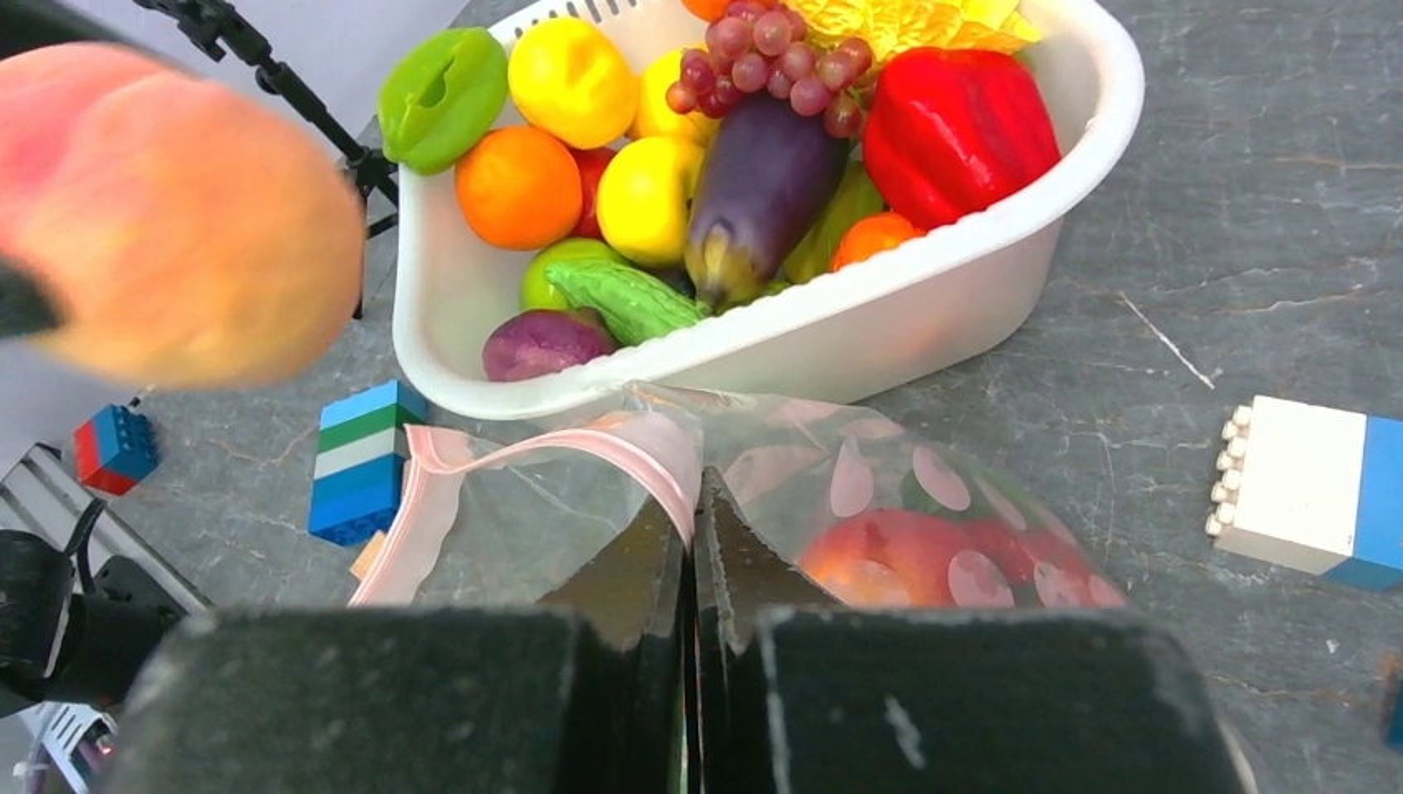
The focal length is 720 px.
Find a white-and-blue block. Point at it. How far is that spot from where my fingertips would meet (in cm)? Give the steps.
Where the fingertips would meet: pixel (690, 480), depth ≈ 15.0 cm
White-and-blue block: pixel (1309, 487), depth ≈ 29.0 cm
Ahead = object depth - fingertip depth = 29.0 - 15.0 = 14.0 cm
Right of the fingertips ≈ 25.2 cm
Down from the fingertips ≈ 1.9 cm
Distance = √(ahead² + right² + down²) = √(14.0² + 25.2² + 1.9²) = 28.9 cm
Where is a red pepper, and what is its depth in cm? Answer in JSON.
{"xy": [955, 121], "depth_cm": 29.0}
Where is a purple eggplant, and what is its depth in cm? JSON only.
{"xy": [765, 166], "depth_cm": 35.3}
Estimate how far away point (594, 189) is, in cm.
43.2
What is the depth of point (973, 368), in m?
0.39
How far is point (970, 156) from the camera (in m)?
0.29
